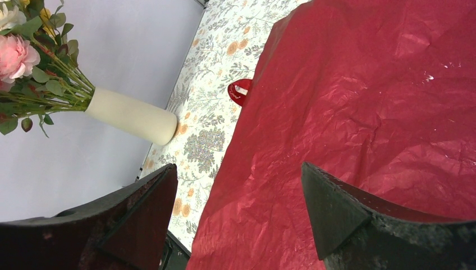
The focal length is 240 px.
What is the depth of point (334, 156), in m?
0.33
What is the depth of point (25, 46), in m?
0.40
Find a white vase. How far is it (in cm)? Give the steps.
Location: (123, 112)
Opposite edges: (91, 99), (175, 132)
Size in pixels = √((175 − 91)² + (132 − 99)²) = 90 px
True size ≈ 21.1 cm
Depth = focal length × true size ÷ size in pixels = 240 × 21.1 ÷ 90 = 56.3 cm
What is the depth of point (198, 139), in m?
0.58
